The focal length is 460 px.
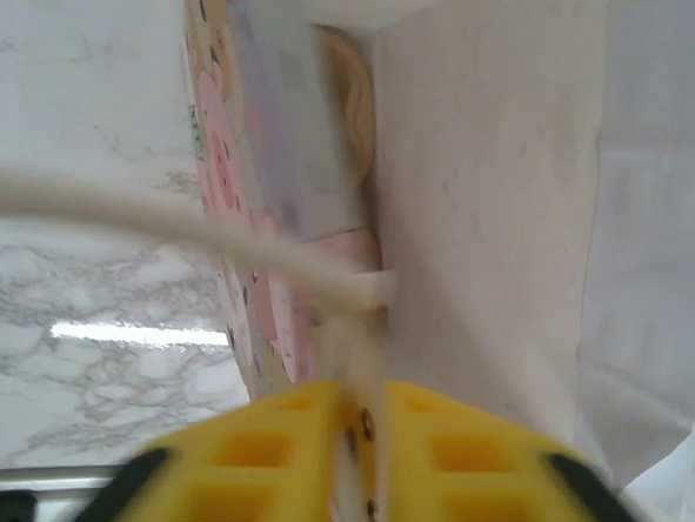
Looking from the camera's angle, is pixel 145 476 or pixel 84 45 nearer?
pixel 145 476

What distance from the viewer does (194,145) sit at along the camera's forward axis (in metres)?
0.299

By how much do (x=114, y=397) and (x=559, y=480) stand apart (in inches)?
13.24

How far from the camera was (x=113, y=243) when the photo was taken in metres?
0.299

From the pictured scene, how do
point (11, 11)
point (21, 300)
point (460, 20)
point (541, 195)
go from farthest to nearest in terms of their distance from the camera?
point (21, 300) > point (11, 11) > point (460, 20) > point (541, 195)

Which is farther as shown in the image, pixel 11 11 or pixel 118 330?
pixel 118 330

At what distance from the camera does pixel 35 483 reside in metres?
0.322

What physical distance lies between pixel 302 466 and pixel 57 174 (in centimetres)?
28.5

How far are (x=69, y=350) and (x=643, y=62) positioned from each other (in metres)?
0.343

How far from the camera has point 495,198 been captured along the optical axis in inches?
7.39

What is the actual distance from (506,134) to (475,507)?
5.93 inches

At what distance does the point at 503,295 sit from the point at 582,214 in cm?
5.8

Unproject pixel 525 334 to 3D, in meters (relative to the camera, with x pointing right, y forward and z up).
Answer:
(0.072, 0.185, -0.030)

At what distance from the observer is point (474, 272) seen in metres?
0.212

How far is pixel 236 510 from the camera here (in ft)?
0.191

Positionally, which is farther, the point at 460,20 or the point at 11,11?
the point at 11,11

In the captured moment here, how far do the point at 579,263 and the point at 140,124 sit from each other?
0.859 ft

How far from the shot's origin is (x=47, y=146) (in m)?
0.272

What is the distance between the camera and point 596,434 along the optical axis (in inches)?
6.22

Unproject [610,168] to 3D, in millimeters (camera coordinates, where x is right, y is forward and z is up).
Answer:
(76, 129, 26)

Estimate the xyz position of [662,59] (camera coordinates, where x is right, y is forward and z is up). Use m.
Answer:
(0.083, 0.118, 0.053)

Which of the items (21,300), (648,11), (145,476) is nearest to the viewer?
(145,476)

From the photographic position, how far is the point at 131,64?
276 mm
